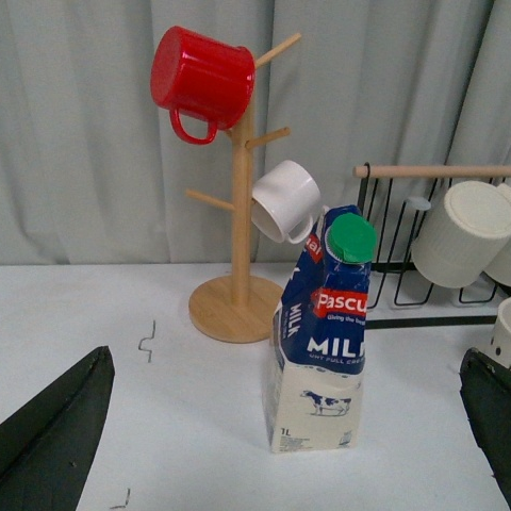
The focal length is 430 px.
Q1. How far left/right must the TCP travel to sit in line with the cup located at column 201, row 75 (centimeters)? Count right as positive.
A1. -3.9

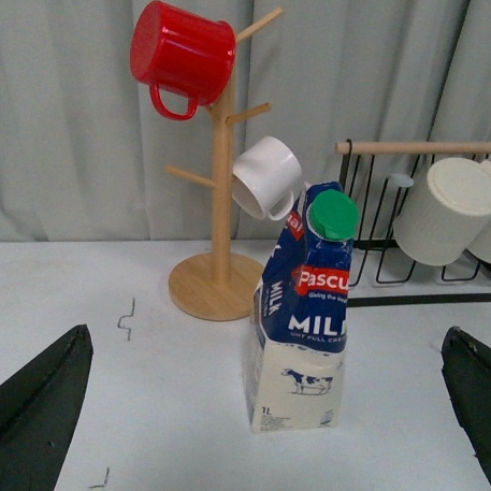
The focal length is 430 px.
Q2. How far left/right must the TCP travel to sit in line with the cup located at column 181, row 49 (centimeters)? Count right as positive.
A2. -3.9

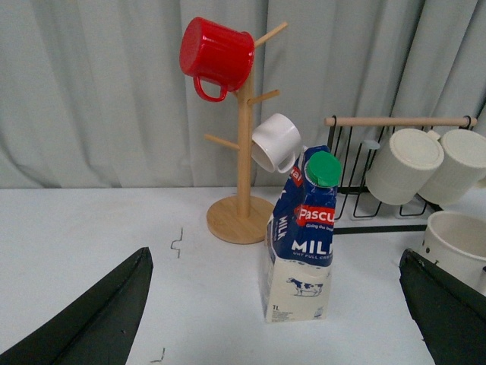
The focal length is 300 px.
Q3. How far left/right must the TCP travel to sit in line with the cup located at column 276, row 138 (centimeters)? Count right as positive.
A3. 4.1

